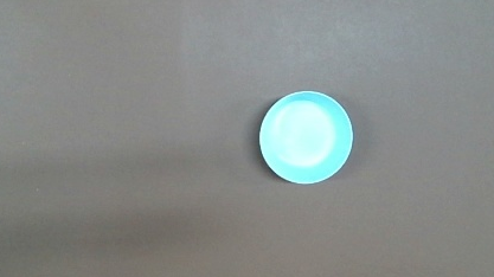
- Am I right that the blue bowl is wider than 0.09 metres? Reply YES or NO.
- YES
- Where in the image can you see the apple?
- Not in frame
